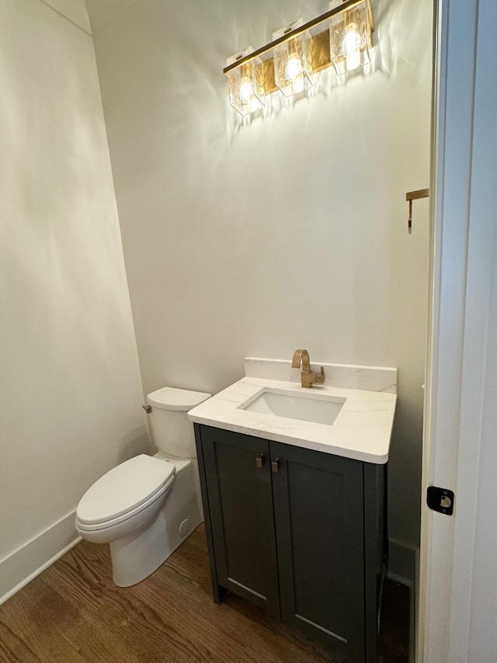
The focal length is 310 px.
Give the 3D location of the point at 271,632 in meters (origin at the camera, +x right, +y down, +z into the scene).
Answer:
(0.09, 1.23, 1.27)

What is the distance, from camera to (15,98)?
4.98ft

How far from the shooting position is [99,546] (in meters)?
1.79

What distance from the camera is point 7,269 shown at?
1.51 m

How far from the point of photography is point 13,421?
1.56 metres

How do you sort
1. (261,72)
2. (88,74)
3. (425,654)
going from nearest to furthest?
(425,654) < (261,72) < (88,74)

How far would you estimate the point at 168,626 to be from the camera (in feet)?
4.32

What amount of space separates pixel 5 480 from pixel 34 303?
34.9 inches

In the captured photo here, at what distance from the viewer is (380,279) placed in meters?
1.26

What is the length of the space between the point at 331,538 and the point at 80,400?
1533mm

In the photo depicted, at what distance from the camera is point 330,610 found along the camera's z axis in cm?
108

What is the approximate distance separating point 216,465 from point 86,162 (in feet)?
5.99

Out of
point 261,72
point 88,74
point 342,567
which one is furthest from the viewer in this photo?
point 88,74

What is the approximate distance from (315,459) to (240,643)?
35.3 inches

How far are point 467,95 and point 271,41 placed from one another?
116cm

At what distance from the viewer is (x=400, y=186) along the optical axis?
1171mm

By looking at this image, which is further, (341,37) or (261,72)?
(261,72)

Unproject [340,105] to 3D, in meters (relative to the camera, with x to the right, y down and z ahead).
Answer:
(0.36, -0.89, 1.22)

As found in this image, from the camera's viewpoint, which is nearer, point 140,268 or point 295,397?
point 295,397

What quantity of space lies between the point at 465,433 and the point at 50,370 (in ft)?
6.11

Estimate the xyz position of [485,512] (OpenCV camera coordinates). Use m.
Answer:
(0.45, 0.34, 0.59)

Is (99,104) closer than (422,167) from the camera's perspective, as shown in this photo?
No

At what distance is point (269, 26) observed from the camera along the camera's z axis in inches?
51.3
